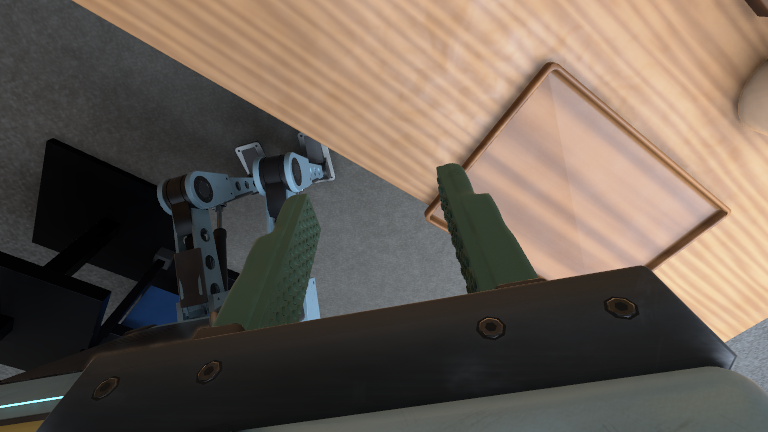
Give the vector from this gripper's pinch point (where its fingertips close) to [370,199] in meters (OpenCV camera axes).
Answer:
(-0.049, -0.057, 1.196)

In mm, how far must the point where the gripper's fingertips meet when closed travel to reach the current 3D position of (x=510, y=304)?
98

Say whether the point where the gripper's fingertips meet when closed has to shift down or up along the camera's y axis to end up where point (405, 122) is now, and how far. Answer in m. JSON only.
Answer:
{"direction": "up", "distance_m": 0.107}

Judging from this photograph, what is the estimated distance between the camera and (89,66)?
3.540 feet

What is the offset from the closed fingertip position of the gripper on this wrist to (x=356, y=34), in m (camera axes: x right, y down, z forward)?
(-0.026, -0.187, 0.220)

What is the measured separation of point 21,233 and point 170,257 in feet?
2.002

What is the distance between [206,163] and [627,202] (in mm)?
1261

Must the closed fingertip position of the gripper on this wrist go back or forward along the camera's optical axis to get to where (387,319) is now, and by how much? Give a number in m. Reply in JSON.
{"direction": "back", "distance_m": 0.088}

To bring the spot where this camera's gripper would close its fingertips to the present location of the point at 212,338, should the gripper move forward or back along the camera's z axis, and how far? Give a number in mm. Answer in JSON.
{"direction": "back", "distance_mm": 83}

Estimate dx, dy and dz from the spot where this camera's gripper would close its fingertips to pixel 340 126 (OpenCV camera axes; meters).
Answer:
(-0.050, -0.102, 0.272)

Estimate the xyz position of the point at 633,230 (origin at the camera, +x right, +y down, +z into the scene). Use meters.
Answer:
(0.367, 0.021, 0.512)

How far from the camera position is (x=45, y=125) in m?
1.173

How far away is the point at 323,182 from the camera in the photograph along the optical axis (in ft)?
4.285

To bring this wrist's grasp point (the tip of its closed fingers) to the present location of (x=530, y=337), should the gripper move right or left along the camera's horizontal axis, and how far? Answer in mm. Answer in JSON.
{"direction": "right", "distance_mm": 27}

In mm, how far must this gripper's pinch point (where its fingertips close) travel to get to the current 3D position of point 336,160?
1137

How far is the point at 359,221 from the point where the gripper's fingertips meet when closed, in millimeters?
1253

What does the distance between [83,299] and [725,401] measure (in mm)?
1229

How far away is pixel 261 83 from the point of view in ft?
1.301

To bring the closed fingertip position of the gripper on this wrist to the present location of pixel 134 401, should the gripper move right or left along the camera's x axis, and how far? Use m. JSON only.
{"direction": "left", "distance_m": 0.040}

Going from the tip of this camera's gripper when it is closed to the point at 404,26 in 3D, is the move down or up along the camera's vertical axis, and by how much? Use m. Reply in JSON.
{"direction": "up", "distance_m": 0.194}
